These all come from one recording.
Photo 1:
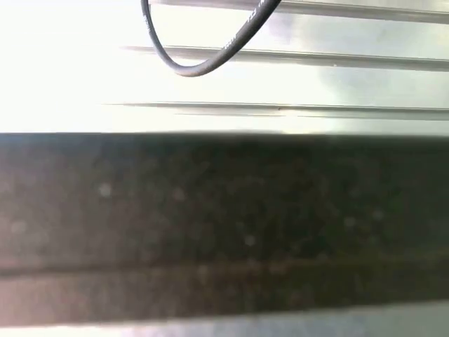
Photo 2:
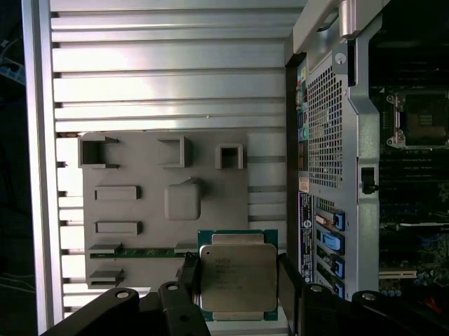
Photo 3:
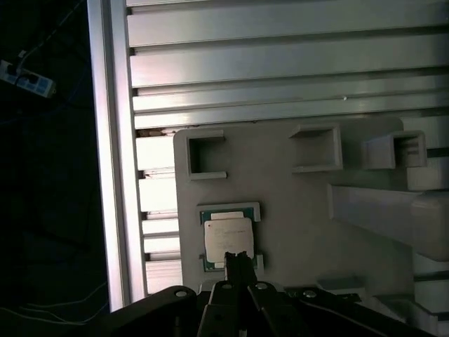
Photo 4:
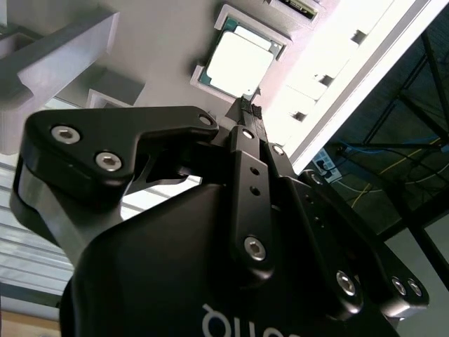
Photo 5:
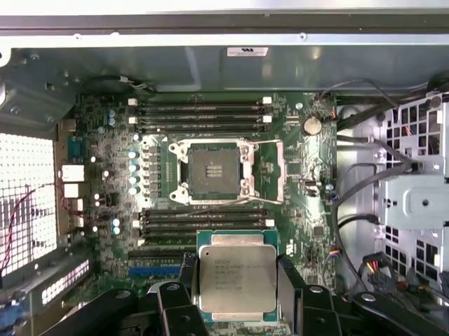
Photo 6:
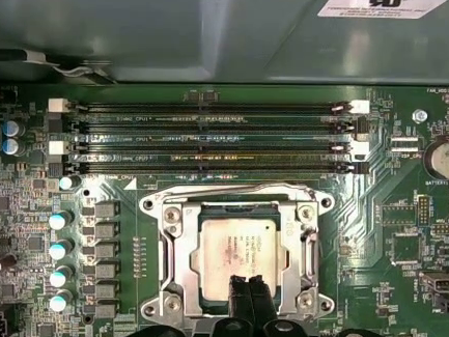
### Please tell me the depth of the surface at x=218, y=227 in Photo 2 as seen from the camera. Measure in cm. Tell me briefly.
I'd say 36.9 cm.

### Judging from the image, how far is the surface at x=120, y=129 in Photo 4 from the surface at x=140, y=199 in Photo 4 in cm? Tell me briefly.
26.5 cm

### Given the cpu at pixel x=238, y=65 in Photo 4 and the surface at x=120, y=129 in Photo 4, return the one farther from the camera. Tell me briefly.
Probably the cpu at pixel x=238, y=65 in Photo 4.

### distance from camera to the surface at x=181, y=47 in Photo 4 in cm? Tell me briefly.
Depth: 22.0 cm.

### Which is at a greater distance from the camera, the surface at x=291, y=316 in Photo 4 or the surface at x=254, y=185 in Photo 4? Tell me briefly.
The surface at x=254, y=185 in Photo 4 is deeper.

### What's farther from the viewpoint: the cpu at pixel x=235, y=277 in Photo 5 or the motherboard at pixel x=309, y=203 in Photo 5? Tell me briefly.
The more distant is the motherboard.

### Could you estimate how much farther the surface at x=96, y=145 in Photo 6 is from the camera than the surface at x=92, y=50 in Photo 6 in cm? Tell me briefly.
4.5 cm, approximately.

